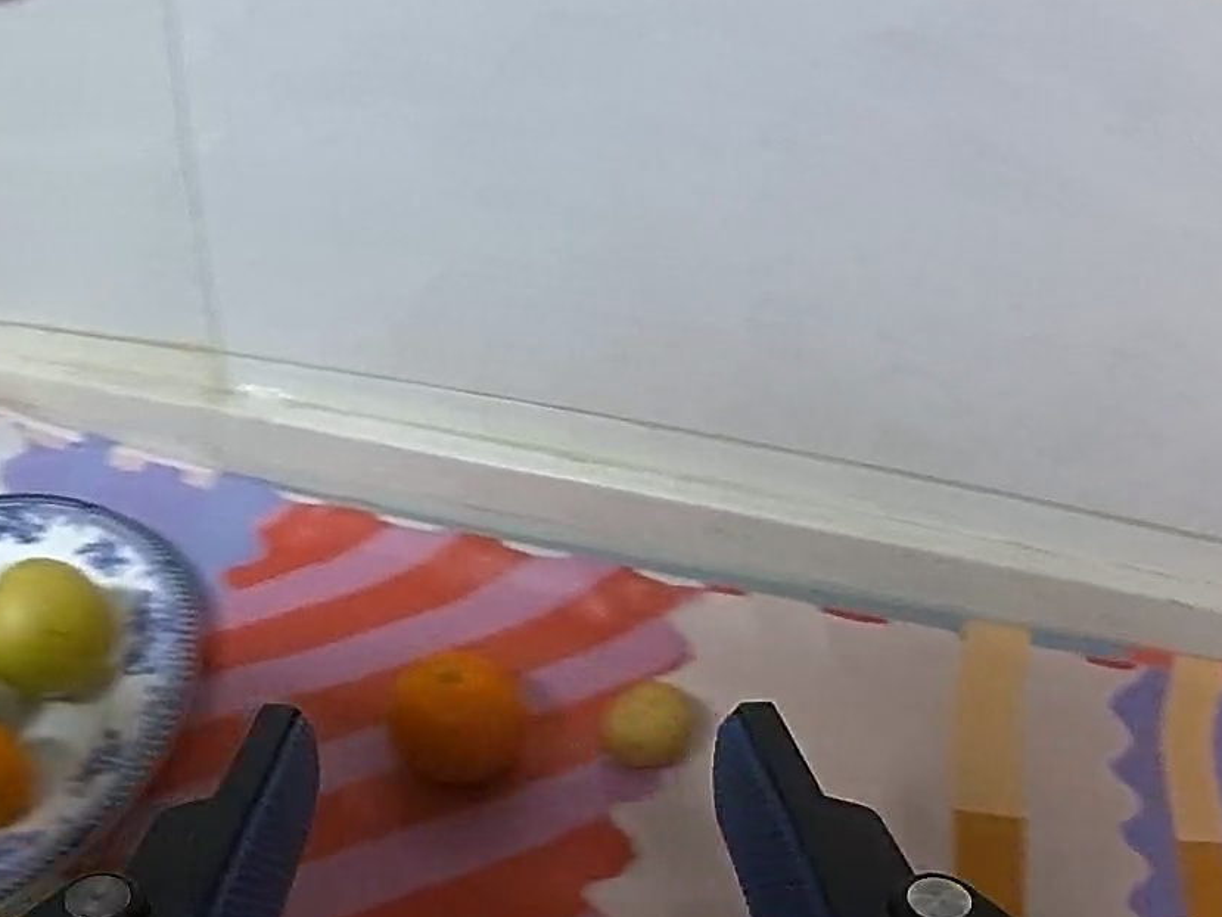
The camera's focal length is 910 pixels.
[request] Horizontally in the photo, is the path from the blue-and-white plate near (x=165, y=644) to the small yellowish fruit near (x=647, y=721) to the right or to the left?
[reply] Right.
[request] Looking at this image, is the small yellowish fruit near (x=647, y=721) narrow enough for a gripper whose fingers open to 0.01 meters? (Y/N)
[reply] N.
